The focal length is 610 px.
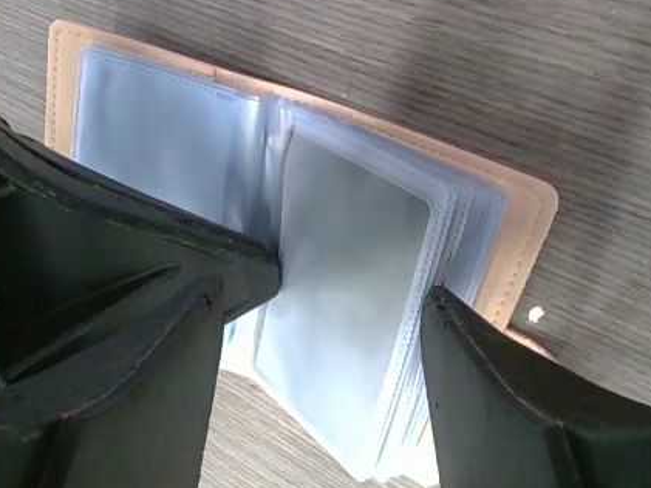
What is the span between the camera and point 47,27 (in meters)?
0.21

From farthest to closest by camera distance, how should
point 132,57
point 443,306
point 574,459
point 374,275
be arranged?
point 132,57
point 374,275
point 443,306
point 574,459

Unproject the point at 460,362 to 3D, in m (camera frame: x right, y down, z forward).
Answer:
(0.023, 0.020, 0.104)

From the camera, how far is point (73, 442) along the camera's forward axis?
6.5 centimetres

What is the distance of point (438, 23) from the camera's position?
0.14 meters

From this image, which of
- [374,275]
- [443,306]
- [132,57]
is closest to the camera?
[443,306]

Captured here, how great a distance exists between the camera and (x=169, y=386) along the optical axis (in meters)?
0.10

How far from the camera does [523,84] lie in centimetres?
14.0

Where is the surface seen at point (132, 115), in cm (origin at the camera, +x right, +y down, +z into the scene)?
(-6.0, -4.0, 18.6)

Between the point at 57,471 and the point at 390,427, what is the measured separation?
12.3 cm

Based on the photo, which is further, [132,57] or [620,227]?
[132,57]

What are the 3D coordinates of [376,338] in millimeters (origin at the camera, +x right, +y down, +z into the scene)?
(14, 25, 163)

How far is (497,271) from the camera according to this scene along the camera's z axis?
0.498 feet

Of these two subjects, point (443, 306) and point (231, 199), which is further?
point (231, 199)

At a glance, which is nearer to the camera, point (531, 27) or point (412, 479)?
point (531, 27)

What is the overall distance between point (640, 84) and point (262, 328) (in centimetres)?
12.6

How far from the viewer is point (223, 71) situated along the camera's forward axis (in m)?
0.18

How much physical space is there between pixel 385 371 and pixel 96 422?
103 millimetres

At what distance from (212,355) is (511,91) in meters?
0.09

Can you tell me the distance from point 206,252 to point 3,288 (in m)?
0.05

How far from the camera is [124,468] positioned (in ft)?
0.27

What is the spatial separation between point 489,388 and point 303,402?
11.3 cm

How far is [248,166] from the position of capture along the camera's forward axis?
0.580 ft
